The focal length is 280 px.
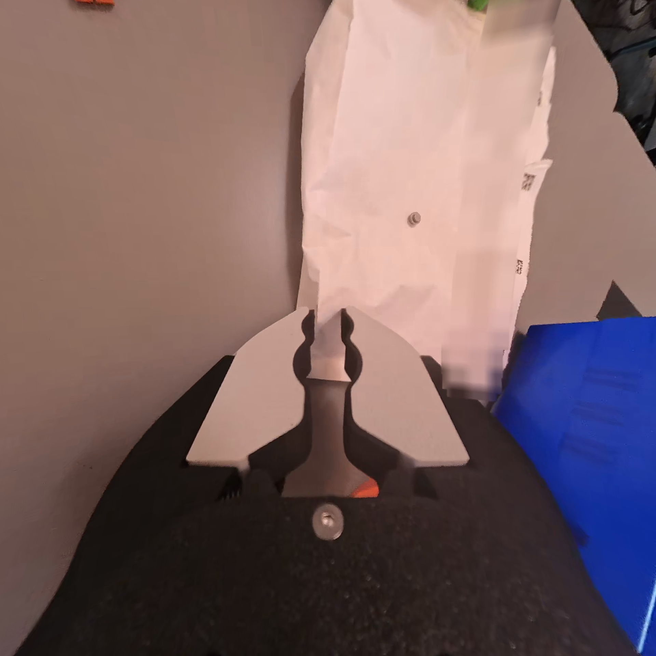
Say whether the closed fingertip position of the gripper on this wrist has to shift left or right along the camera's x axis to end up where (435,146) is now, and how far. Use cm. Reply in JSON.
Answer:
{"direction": "right", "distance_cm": 6.9}

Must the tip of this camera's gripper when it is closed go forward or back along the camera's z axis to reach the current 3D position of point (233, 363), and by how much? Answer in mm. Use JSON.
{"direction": "back", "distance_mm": 53}

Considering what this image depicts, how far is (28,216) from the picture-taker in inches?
4.73

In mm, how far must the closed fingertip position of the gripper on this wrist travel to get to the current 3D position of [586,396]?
173

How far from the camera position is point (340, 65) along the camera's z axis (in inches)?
5.21

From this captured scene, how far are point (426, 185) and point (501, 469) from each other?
0.17m

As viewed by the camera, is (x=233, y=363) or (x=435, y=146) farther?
(x=435, y=146)

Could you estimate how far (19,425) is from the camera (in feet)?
0.40

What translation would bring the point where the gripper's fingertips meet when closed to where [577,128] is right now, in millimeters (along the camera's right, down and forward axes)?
(232, -178, 113)

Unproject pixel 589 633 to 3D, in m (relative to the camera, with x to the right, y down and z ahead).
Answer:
(0.039, 0.045, 0.041)

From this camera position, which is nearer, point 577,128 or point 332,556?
point 332,556

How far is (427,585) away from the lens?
0.139 feet

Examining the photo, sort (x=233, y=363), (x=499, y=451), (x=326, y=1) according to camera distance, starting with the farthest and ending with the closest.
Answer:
(x=326, y=1) → (x=233, y=363) → (x=499, y=451)

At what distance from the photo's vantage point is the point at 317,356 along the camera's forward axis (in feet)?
0.48

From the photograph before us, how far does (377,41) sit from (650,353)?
0.23m

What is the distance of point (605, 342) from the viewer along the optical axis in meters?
0.18

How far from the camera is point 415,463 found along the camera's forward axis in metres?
0.06

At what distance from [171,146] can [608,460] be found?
284 millimetres

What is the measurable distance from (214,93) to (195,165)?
4.0 centimetres

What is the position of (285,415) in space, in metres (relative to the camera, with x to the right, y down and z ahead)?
(-0.011, 0.023, 0.074)

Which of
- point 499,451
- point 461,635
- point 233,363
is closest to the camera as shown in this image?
point 461,635

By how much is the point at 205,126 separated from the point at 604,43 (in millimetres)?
2294

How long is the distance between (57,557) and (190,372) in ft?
0.32

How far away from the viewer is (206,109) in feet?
0.47

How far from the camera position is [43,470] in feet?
0.41

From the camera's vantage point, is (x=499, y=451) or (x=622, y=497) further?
(x=622, y=497)

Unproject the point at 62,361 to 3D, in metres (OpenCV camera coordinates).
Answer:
(-0.121, 0.015, 0.125)
